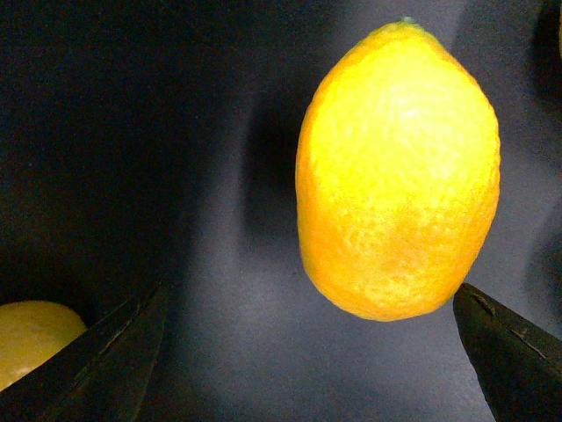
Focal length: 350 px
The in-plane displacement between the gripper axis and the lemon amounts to 2 centimetres to the right and 4 centimetres up.
